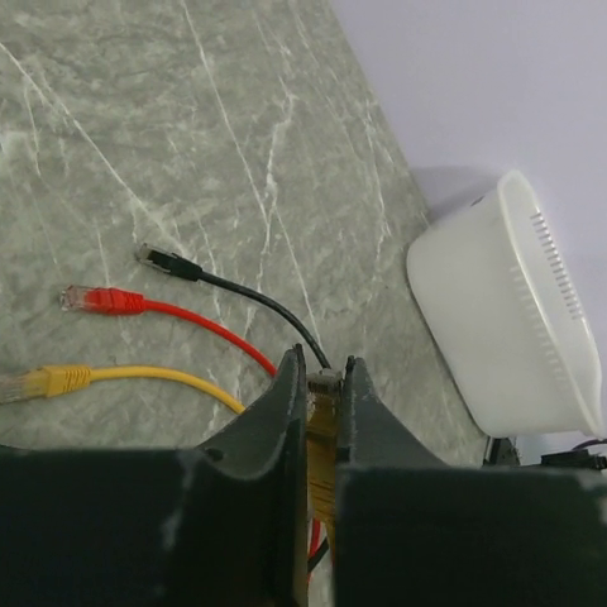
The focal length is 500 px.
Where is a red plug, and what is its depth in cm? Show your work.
Location: (98, 300)
Edge pixels: (60, 297), (144, 304)
Size in pixels = √((144 − 60)² + (304 − 297)²) = 84 px
True size ≈ 4.4 cm
Distance from the camera = focal length × true size / size in pixels = 500 × 4.4 / 84 = 26.2 cm
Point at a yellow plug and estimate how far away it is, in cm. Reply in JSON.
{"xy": [53, 380], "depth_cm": 23.6}
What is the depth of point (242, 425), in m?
0.091
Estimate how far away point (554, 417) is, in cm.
58.8
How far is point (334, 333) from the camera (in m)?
0.465
